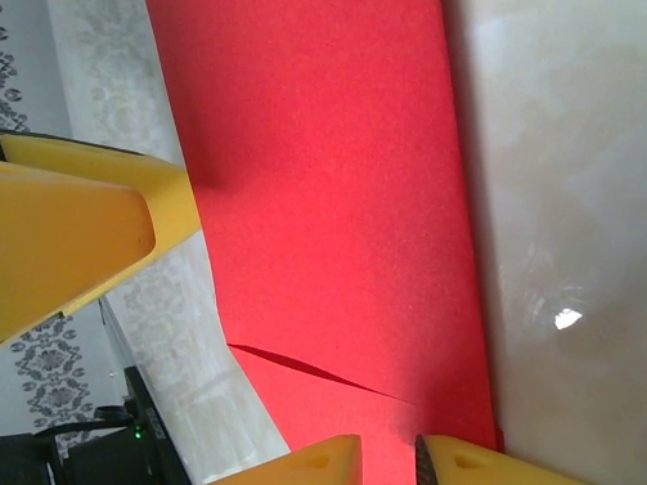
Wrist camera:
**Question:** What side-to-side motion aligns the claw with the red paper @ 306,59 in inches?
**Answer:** About 0.7 in to the left.

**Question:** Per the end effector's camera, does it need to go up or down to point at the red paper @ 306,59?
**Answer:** Up, toward the red paper @ 306,59.

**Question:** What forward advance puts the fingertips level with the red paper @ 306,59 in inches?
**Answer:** Close to 1.6 in.

